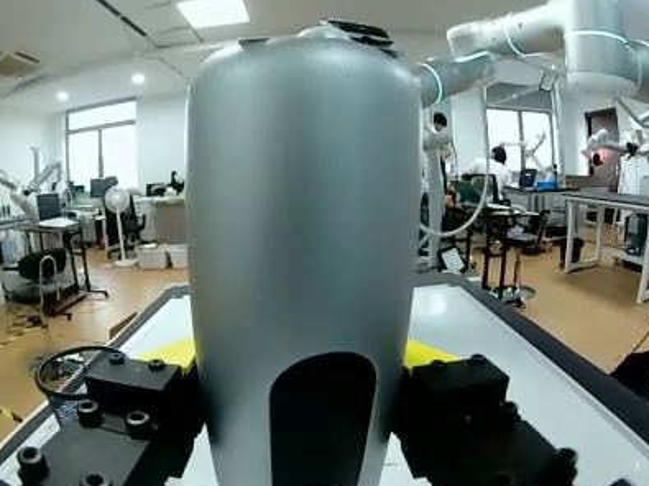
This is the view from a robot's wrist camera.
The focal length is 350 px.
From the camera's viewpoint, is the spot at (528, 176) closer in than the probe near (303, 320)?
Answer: no
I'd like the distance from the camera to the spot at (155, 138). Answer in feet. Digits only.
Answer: 16.4
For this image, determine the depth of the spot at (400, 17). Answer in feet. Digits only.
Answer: 10.0
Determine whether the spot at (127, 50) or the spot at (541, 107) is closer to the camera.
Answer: spot at (127, 50)
